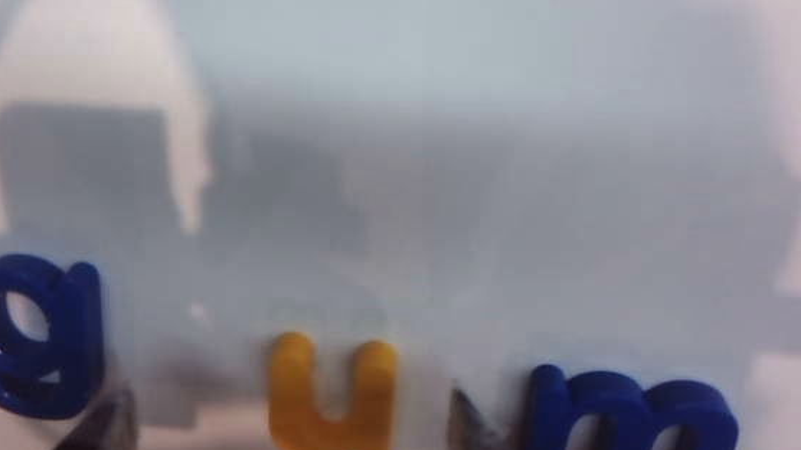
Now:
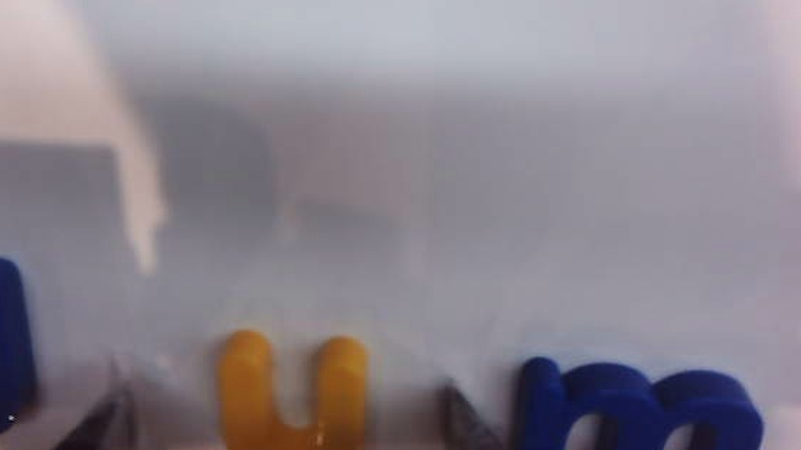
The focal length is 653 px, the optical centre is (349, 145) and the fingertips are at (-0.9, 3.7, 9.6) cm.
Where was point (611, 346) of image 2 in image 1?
[609, 357]
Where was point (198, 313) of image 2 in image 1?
[248, 312]
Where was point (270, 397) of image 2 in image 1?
[312, 393]
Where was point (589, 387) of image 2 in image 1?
[590, 391]
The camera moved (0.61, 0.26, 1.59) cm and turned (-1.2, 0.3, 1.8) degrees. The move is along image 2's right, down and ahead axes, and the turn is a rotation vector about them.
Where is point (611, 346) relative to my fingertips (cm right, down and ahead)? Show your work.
Same point in image 1: (609, 357)
Lens distortion: small
Without the rotation = (609, 357) rotated by (1.2, -0.3, -1.8) degrees = (610, 333)
Disparity in y = 333 - 346 = -13 px
Pixels from centre = 333 - 145 = 188 px
Depth = (focal length * move down - pixels from centre * move ahead) / disparity = (653 * 0.26 - 188 * 1.59) / (-13) = (169.78 - 298.92) / (-13) = -129.14 / (-13) = 9.9 cm
Right of the camera = (x - centre x) * depth / focal length = (611 - 349) * 9.9 / 653 = 4.0 cm
Down from the camera = (y - centre y) * depth / focal length = (346 - 145) * 9.9 / 653 = 3.0 cm
Offset = (right, down, depth) - fingertips = (4.0, 3.0, 9.9) - (-0.9, 3.7, 9.6) = (4.9, -0.7, 0.3) cm
Between the fingers? maybe
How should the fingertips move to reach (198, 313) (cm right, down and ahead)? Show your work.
Same point in image 1: (248, 312)
Lens distortion: small
Without the rotation = (248, 312) rotated by (1.2, -0.3, -1.8) degrees = (250, 301)
Disparity in x = 250 - 198 = 52 px
Pixels from centre = 250 - 349 = -99 px
Depth = (focal length * move right - pixels from centre * move ahead) / disparity = (653 * 0.61 - (-99) * 1.59) / 52 = (398.33 - (-157.41)) / 52 = 555.74 / 52 = 10.7 cm
Right of the camera = (x - centre x) * depth / focal length = (198 - 349) * 10.7 / 653 = -2.5 cm
Down from the camera = (y - centre y) * depth / focal length = (313 - 145) * 10.7 / 653 = 2.8 cm
Offset = (right, down, depth) - fingertips = (-2.5, 2.8, 10.7) - (-0.9, 3.7, 9.6) = (-1.6, -0.9, 1.1) cm
Between the fingers? maybe
